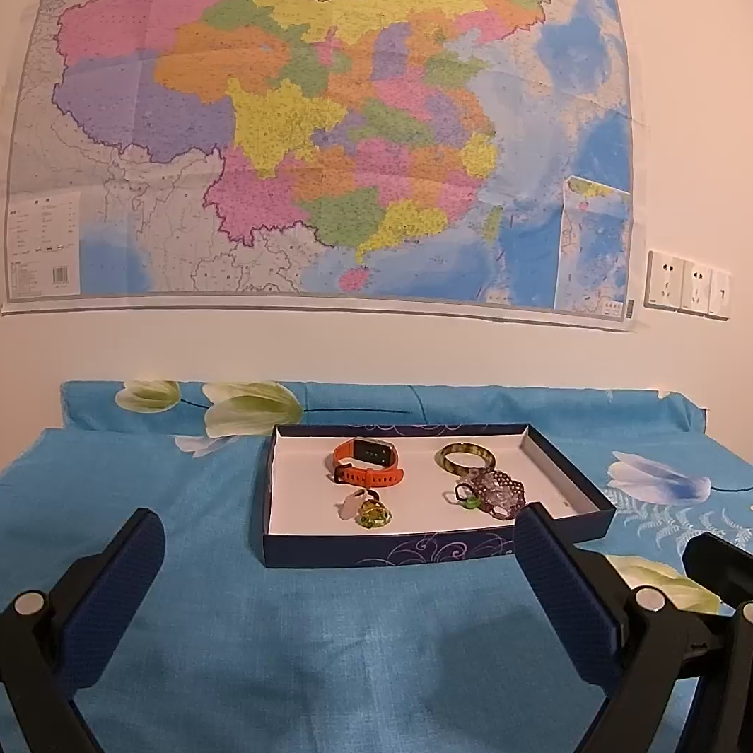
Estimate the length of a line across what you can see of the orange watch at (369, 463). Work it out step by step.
True size ~ 6.6 cm
Opposite edges: (334, 463), (397, 463)
Size in pixels = 397 - 334 = 63 px
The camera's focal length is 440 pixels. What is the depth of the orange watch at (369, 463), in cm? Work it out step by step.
Depth = focal length * true size / size in pixels = 440 * 6.6 / 63 = 46.1 cm
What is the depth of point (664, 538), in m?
0.305
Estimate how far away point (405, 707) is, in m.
0.187
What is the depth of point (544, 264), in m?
0.519
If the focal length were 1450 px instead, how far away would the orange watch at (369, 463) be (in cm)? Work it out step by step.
Depth = focal length * true size / size in pixels = 1450 * 6.6 / 63 = 151.9 cm
